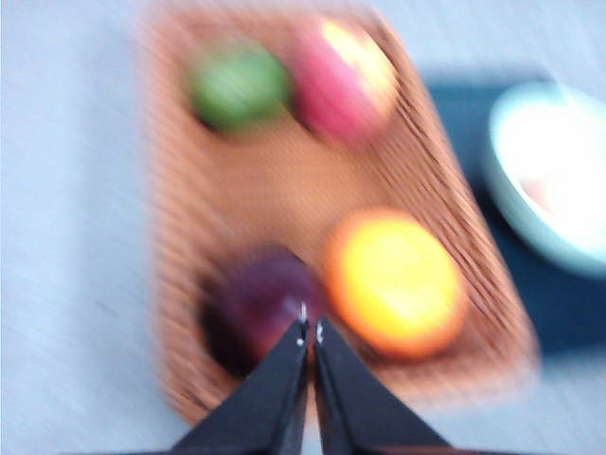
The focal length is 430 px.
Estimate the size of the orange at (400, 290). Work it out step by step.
True size ≈ 11.1 cm
Edges: (337, 227), (451, 341)
Apparent size = √((451 - 337)² + (341 - 227)²) = 161 px
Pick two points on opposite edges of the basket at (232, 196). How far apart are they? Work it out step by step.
True size ≈ 19.8 cm
Edges: (156, 217), (470, 196)
Apparent size = √((470 - 156)² + (217 - 196)²) = 315 px
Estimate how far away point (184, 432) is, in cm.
24.4
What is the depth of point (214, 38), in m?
0.35
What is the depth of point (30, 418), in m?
0.23
